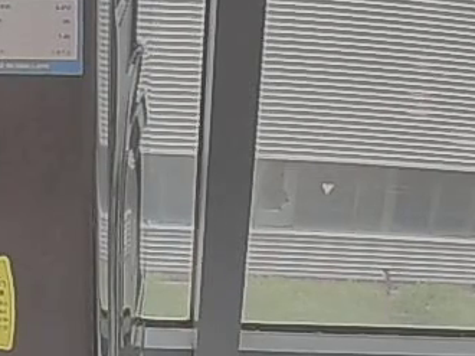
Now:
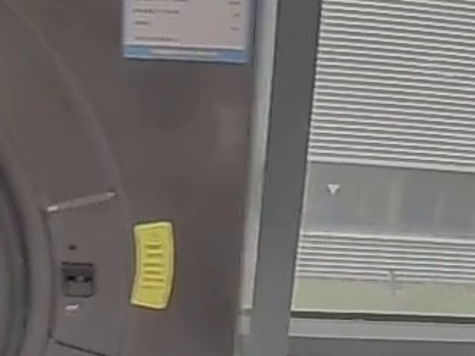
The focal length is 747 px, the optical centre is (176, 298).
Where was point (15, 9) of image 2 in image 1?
out of view
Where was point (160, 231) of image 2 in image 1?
out of view
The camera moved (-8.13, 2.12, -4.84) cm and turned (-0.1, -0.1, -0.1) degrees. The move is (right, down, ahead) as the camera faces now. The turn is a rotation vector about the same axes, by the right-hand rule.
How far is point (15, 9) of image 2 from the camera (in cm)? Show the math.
Same point in image 1: out of view, so can't triangulate
Depth: about 38.2 cm
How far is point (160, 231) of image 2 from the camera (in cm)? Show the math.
Same point in image 1: out of view, so can't triangulate
Depth: about 43.5 cm
